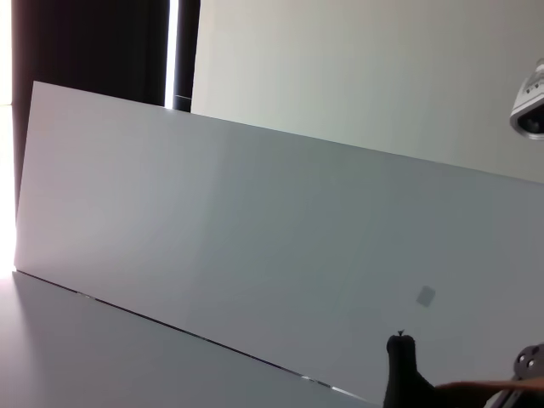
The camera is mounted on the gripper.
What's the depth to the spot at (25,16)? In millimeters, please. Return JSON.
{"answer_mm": 1453}
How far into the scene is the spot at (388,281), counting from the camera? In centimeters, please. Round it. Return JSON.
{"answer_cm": 76}
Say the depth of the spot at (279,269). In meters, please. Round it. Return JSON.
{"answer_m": 0.82}
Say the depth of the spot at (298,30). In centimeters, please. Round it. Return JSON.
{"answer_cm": 135}
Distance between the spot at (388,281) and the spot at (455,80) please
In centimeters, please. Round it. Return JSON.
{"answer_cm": 66}
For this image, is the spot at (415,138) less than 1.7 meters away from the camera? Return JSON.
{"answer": true}
